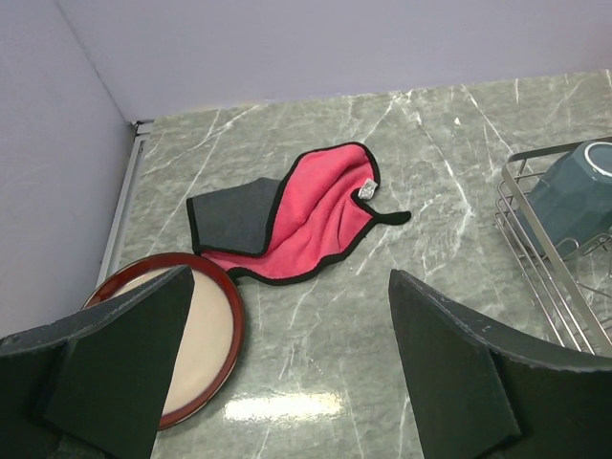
Is the target, the round plate at <164, 260>, left or right of where the fingers are? Answer: left
hmm, the plush red-pink cloth at <321, 220>... left of my hand or right? Answer: right
Please tell me the depth of the plush red-pink cloth at <321, 220> as seen from the camera. [centimeters] Roughly is fine. Leave out the unit. Answer: 49
